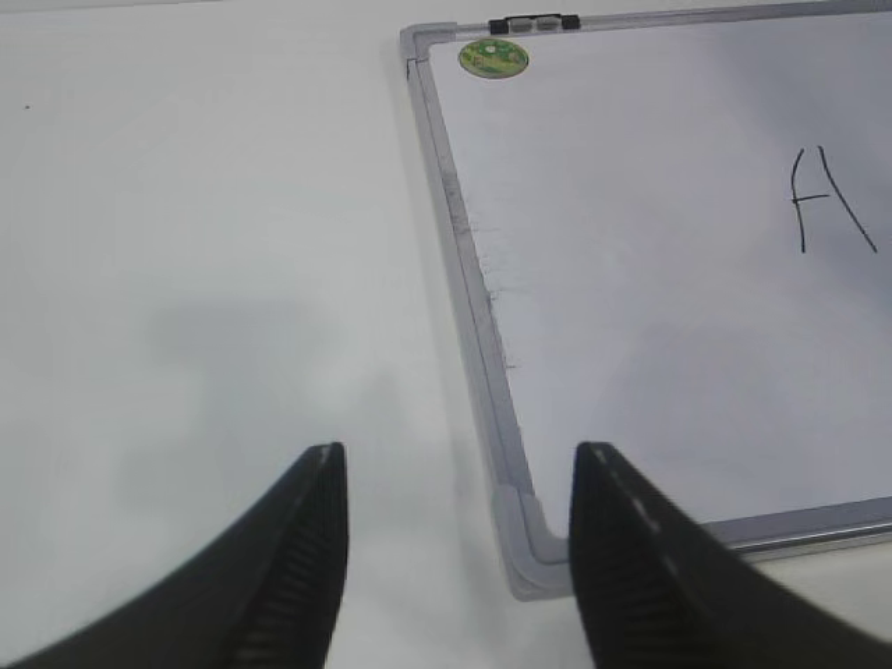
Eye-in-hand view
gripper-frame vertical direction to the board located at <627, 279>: down
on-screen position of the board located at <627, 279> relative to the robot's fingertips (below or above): above
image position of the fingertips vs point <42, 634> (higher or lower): higher
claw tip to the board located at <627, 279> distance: 0.301 metres
